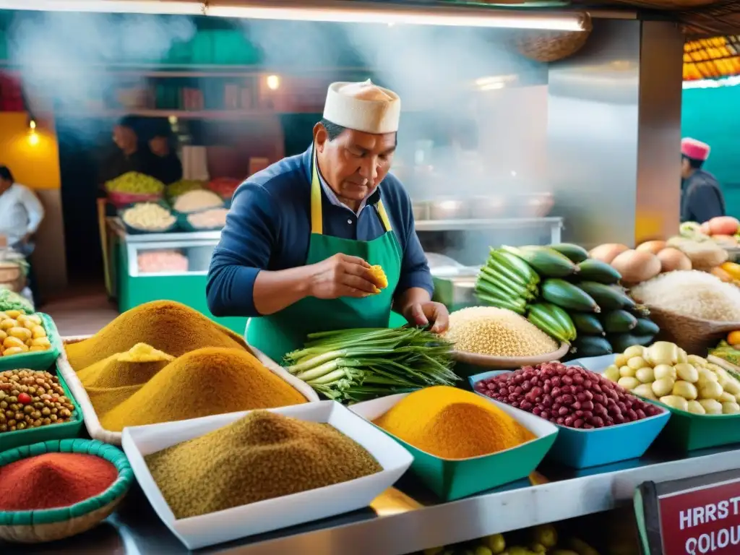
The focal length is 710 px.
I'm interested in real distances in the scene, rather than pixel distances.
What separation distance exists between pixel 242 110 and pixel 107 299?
2.28m

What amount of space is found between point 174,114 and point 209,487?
5.65 meters

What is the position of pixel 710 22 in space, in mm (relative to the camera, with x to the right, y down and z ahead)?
(1631, -1222, 3404)

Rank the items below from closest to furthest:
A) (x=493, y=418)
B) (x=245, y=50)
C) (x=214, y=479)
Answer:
1. (x=214, y=479)
2. (x=493, y=418)
3. (x=245, y=50)

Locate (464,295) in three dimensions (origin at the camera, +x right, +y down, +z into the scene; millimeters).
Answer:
(359, 70, 2703)

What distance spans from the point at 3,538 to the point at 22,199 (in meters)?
5.91

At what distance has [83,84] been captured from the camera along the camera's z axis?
603 cm

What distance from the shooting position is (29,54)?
5.32 m

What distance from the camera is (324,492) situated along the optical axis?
1.14 meters

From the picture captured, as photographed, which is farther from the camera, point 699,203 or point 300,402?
point 699,203

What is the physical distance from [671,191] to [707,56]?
2.32 metres

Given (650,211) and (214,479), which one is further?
(650,211)

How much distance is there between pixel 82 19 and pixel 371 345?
14.6 feet

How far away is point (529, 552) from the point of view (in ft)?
5.26

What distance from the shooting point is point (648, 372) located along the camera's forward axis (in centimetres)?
171

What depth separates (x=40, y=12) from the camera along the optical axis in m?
5.38

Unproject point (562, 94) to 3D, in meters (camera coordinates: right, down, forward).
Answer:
(1.07, -1.02, 3.94)

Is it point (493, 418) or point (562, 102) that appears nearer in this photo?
point (493, 418)

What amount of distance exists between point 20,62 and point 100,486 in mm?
5194

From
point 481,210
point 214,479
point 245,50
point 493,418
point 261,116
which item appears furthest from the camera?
point 261,116

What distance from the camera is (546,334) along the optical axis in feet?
7.39

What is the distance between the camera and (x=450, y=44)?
426cm

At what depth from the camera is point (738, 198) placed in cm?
820
